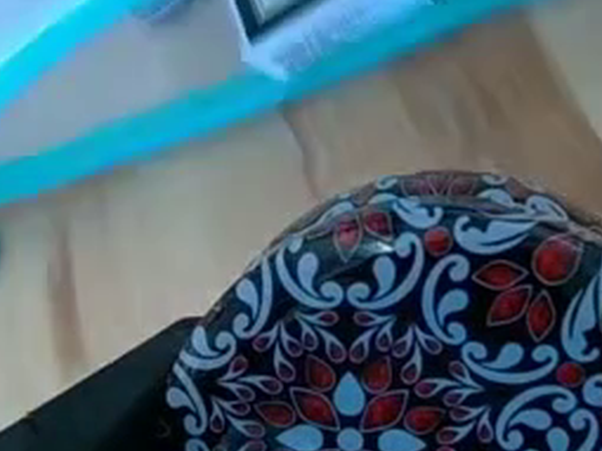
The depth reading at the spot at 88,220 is 21.6 cm.
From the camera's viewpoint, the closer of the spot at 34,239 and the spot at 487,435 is the spot at 487,435.
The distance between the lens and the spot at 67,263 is 21.6 cm.
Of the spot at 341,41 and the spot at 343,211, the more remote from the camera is the spot at 341,41.
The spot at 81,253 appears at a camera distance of 21.3 cm.
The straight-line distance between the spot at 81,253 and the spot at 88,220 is 0.9 cm.
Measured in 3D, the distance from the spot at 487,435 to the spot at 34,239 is 18.3 cm.
